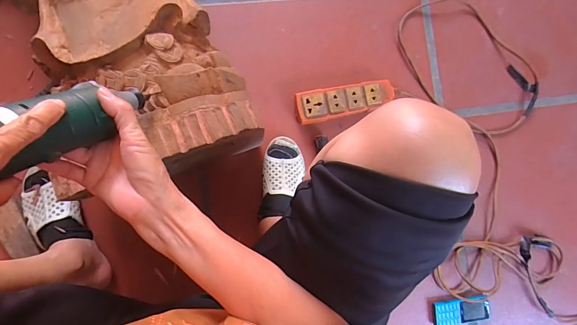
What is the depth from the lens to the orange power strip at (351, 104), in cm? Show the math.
Edges: (296, 109), (395, 93)
Physical span across the line of sight ≈ 20.1 cm
Apparent span = √((395 - 296)² + (109 - 93)²) = 100 px
Focal length ≈ 320 px
Depth = focal length × physical span / apparent span = 320 × 20.1 / 100 = 64.3 cm
